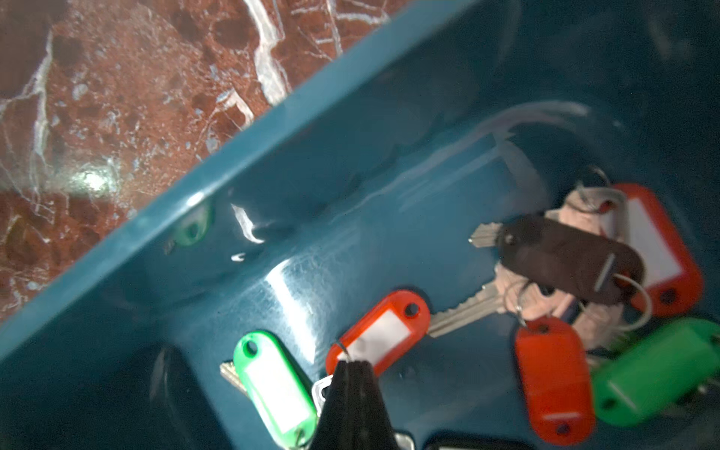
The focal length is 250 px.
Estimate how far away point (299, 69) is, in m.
0.107
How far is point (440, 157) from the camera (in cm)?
9.9
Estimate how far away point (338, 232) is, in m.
0.106
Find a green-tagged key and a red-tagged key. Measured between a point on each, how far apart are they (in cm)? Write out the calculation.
Green-tagged key: pixel (278, 394), depth ≈ 10.8 cm
Red-tagged key: pixel (391, 329), depth ≈ 10.1 cm
Gap in the image plane ≈ 5.5 cm
Depth gap = 10.8 − 10.1 = 0.7 cm
Total distance = √(gap in the image plane² + depth gap²) = √(5.5² + 0.7²) = 5.5 cm
